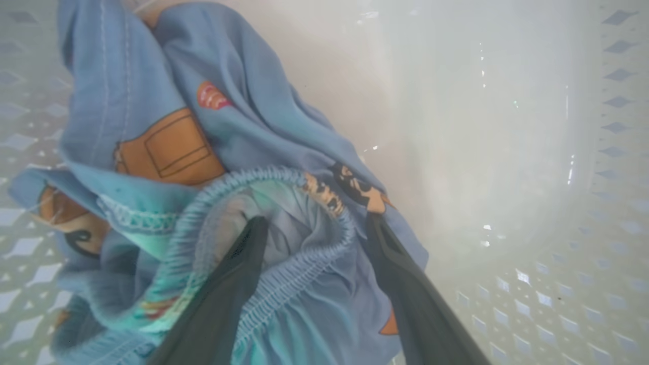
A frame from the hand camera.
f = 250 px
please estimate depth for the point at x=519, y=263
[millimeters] 143 mm.
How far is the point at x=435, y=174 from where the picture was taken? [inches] 5.0 in.
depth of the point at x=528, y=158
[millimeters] 123 mm.
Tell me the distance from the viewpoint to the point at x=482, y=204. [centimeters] 13.4 cm.
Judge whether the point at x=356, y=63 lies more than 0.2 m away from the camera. No.
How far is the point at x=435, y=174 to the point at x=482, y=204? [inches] 1.3 in.
